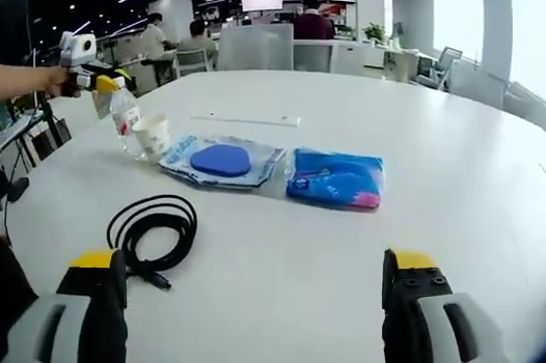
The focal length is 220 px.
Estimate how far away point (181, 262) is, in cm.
23.1
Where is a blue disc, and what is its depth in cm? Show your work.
Pixel: (224, 161)
Edges: (190, 160), (250, 160)
Size in the image = 250 − 190 = 60 px
Actual size ≈ 11.0 cm
Depth = focal length × actual size ÷ size in the image = 220 × 11.0 ÷ 60 = 40.3 cm
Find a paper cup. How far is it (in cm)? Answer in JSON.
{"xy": [151, 130], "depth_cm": 37.3}
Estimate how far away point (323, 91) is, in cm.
72.0
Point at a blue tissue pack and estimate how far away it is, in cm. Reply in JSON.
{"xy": [330, 179], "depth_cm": 28.5}
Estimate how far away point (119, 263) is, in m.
0.084
